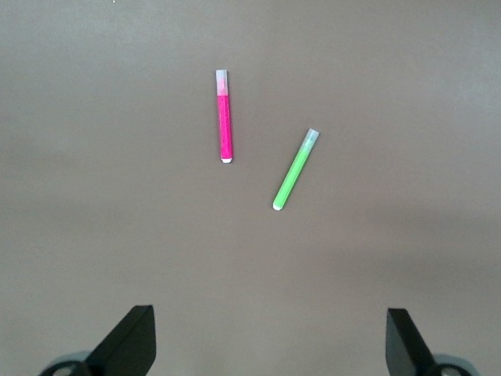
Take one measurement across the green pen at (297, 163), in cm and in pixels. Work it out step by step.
Real size ≈ 13.1 cm
Opposite edges: (275, 208), (315, 130)
Size in the image = sqrt((315 - 275)^2 + (208 - 130)^2) = 88 px
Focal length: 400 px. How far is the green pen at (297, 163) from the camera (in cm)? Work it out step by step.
Distance from the camera = focal length * real size / size in the image = 400 * 13.1 / 88 = 59.5 cm
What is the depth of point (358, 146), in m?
0.59
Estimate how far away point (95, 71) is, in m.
0.56
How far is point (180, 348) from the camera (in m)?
0.65
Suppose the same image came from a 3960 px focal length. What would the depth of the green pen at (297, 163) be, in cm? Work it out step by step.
Distance from the camera = focal length * real size / size in the image = 3960 * 13.1 / 88 = 589.5 cm
